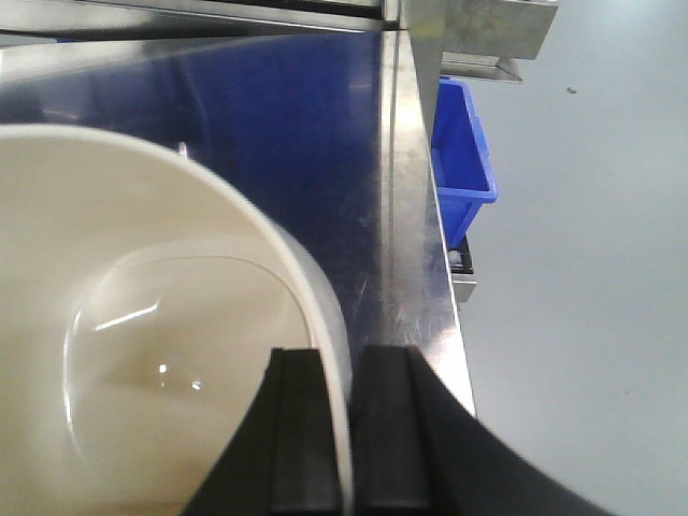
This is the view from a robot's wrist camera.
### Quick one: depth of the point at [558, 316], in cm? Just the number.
120.9

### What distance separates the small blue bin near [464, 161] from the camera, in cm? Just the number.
117.7

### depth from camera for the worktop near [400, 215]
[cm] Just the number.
37.9

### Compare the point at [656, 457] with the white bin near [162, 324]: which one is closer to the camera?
white bin near [162, 324]

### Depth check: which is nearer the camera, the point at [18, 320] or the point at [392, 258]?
point at [18, 320]

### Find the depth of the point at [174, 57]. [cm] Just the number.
51.8

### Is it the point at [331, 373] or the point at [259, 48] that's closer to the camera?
point at [331, 373]

